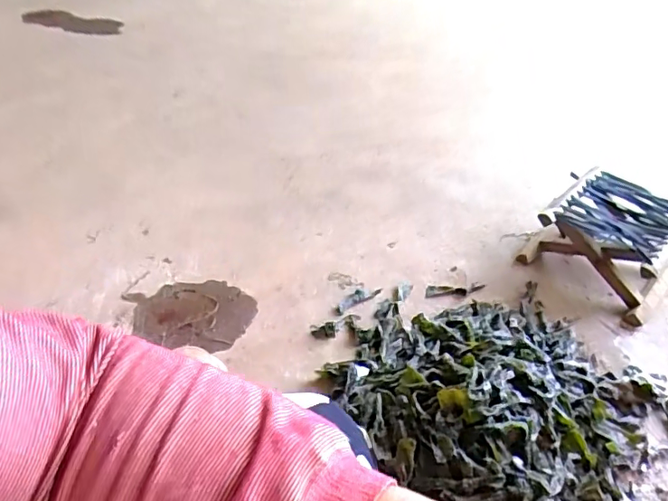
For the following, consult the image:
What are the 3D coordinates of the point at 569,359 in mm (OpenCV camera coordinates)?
(370, 171, 787)

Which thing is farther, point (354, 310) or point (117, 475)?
point (354, 310)

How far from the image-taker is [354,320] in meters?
0.890

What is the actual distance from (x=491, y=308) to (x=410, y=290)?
0.486 ft

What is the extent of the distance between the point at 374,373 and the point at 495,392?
185 mm

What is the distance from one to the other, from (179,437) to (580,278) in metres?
0.975

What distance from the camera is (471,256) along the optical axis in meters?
1.031

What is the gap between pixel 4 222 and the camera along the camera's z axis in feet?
3.536

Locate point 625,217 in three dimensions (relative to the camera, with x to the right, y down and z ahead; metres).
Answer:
(0.572, -0.065, 0.975)

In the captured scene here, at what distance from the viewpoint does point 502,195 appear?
1.143 metres

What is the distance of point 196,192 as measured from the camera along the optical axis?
1.252 metres

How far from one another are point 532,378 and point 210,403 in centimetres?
62.2

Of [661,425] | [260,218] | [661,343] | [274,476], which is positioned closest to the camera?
[274,476]

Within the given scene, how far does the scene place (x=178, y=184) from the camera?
133.2 centimetres

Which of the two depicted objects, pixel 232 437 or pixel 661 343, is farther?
pixel 661 343

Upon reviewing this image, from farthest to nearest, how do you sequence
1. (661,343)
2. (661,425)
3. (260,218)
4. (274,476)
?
(260,218) > (661,343) > (661,425) > (274,476)

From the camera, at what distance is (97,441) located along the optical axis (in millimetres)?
201

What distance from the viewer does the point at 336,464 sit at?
0.643 feet

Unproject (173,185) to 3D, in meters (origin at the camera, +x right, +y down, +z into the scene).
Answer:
(-0.415, -0.167, 1.356)

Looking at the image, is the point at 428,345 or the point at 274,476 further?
the point at 428,345

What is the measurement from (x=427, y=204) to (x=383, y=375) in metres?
0.489

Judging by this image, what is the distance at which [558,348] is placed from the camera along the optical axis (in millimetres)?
801

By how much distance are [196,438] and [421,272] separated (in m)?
0.827
